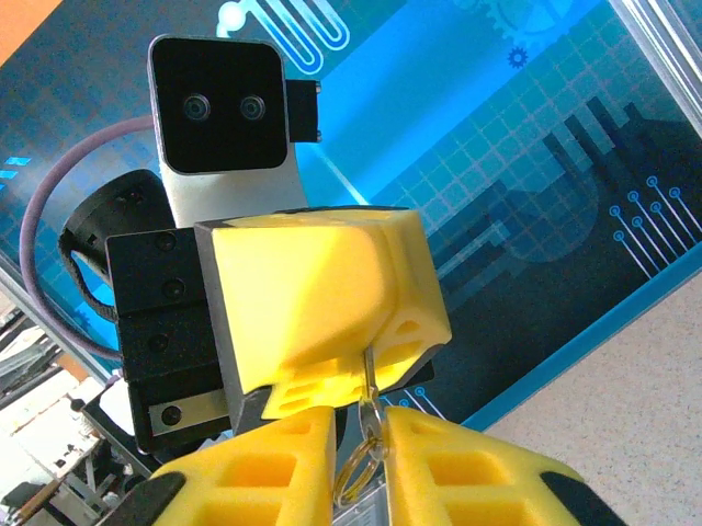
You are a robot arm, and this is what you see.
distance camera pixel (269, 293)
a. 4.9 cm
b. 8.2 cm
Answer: b
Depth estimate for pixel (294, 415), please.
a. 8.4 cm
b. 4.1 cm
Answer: a
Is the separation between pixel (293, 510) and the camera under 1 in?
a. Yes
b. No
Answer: b
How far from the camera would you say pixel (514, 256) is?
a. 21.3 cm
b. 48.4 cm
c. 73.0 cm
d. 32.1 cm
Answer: c
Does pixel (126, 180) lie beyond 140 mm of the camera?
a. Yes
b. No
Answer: a
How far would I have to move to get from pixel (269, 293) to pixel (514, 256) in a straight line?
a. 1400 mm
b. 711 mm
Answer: b
